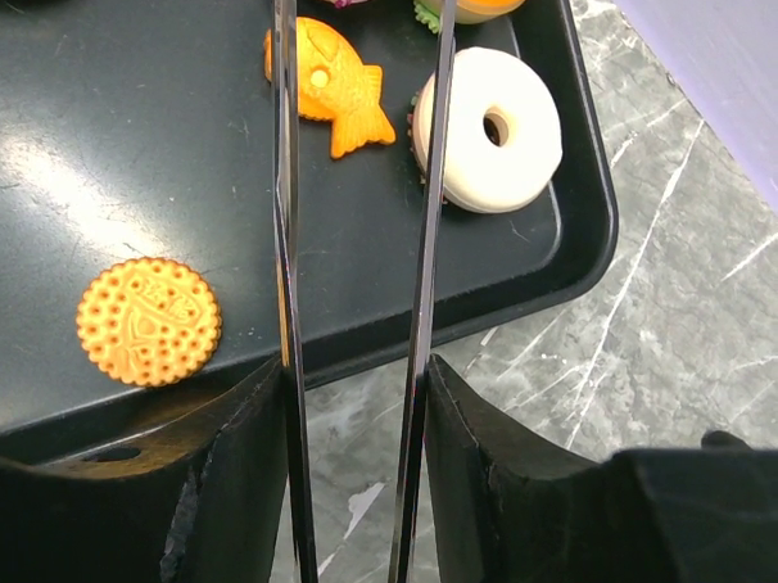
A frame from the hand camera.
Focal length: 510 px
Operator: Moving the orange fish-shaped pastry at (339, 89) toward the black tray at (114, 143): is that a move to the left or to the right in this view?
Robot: left
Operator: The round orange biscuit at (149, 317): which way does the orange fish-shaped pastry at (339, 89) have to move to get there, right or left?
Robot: left
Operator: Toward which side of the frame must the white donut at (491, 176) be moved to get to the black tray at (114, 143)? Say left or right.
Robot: left
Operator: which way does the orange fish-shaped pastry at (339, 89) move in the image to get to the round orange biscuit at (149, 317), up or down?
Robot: down
